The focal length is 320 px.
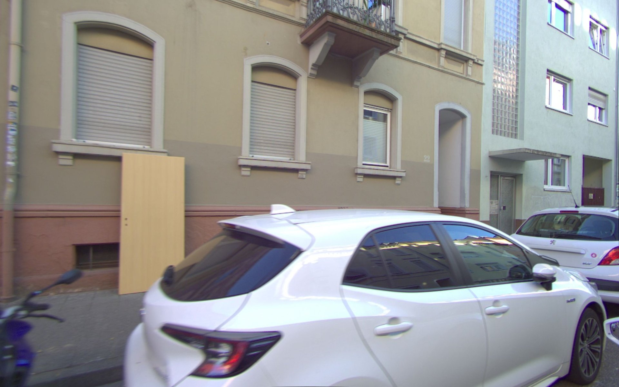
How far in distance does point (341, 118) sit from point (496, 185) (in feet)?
20.4

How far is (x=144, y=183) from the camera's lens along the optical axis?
15.6 feet

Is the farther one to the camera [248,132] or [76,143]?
[248,132]

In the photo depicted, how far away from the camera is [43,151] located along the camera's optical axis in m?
4.33

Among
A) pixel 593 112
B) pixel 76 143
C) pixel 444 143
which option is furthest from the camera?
pixel 593 112

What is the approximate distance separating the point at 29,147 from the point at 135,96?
154 cm

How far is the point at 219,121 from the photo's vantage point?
5497 mm

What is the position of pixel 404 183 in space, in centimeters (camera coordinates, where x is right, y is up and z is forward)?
(226, 28, 774)

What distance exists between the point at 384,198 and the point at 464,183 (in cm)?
300

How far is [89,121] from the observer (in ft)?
15.5

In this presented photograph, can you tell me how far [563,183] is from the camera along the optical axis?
1208cm

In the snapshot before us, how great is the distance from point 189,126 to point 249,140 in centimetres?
109

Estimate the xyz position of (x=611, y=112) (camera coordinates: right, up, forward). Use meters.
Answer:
(13.19, 3.52, 13.99)

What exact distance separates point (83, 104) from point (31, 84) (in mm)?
607

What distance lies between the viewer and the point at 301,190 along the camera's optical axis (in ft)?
20.8

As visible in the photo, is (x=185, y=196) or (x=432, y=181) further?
(x=432, y=181)

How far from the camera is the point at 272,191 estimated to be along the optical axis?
6.00 metres

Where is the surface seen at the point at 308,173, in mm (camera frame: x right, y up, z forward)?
(-65, 421, 6384)

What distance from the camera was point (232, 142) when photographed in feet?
18.3

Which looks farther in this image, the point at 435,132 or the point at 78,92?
the point at 435,132

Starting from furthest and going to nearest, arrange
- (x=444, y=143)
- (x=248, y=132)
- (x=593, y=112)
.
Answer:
(x=593, y=112), (x=444, y=143), (x=248, y=132)

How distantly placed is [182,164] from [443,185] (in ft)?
24.1

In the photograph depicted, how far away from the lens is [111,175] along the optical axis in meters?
4.69
